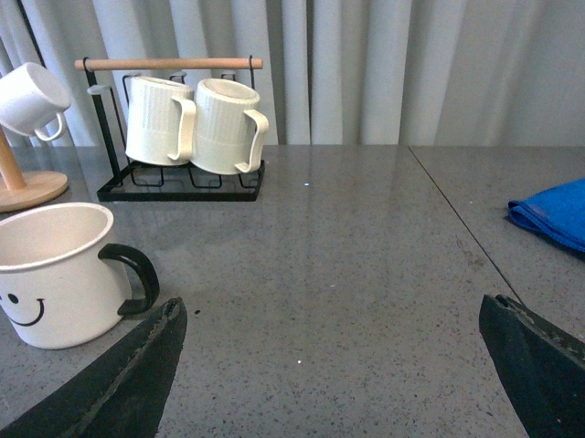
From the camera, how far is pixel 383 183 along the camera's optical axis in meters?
0.544

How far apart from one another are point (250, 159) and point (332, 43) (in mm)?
297

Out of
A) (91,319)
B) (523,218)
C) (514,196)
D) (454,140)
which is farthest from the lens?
(454,140)

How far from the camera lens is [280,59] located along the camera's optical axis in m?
0.638

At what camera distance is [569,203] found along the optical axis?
15.96 inches

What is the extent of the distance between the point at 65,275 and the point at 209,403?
0.438ft

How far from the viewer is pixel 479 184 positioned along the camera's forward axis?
0.535 meters

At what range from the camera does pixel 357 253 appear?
39.0 centimetres

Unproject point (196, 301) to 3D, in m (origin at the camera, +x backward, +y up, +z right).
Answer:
(-0.329, -0.071, -0.088)

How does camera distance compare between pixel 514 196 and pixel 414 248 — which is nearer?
pixel 414 248

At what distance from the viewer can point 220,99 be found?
0.407m

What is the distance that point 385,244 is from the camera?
40.5cm

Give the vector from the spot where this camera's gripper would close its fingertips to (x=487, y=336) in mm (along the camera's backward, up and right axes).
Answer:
(3, -8, 45)

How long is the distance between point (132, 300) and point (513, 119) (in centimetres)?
72.6

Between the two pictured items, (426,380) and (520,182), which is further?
(520,182)

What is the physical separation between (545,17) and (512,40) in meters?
0.055

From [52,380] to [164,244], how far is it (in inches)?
7.01

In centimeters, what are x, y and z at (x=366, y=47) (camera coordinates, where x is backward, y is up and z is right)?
(-63.4, 30.8, 12.8)

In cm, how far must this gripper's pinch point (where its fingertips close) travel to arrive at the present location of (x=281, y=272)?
26.6

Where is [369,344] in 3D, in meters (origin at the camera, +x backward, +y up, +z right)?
(-0.285, -0.095, 0.060)

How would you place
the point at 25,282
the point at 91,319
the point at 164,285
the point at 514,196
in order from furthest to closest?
the point at 514,196, the point at 164,285, the point at 91,319, the point at 25,282

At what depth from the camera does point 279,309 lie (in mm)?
319

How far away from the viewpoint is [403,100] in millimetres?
677

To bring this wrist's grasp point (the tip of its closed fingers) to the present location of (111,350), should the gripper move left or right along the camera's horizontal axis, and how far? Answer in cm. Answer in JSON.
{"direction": "left", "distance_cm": 4.5}

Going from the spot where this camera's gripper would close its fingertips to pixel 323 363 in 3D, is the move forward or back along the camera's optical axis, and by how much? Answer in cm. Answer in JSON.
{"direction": "forward", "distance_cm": 17.0}

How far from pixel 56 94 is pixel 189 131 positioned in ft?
0.636

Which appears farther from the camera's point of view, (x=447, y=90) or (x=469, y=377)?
(x=447, y=90)
